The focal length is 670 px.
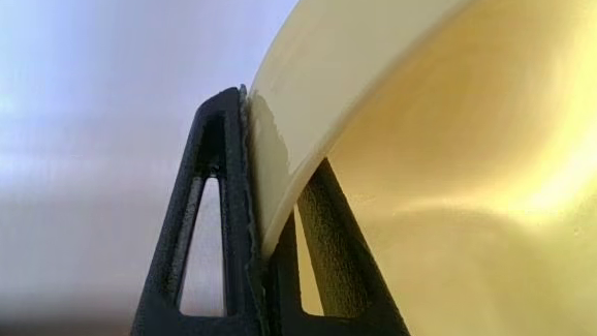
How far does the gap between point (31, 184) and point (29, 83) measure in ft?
0.281

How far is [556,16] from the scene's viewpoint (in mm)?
159

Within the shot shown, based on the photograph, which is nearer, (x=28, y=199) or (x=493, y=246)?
(x=493, y=246)

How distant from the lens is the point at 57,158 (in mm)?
436

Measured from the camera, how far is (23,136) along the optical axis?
416mm

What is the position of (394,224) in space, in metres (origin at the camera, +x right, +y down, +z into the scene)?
(0.023, 0.014, 0.175)

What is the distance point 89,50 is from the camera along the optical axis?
1.266 feet

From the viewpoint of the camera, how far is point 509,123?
172 millimetres

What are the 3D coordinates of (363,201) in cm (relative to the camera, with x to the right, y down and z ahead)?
(1.5, 0.8, 17.3)

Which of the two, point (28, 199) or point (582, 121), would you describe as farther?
point (28, 199)

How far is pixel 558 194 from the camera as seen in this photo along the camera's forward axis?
176mm

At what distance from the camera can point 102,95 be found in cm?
41.3

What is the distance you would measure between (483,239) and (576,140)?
32 mm

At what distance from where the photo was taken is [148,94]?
1.385ft

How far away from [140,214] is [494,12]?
366 mm

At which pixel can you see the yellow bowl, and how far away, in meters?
[550, 176], 0.177 meters

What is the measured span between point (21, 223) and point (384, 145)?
350 mm
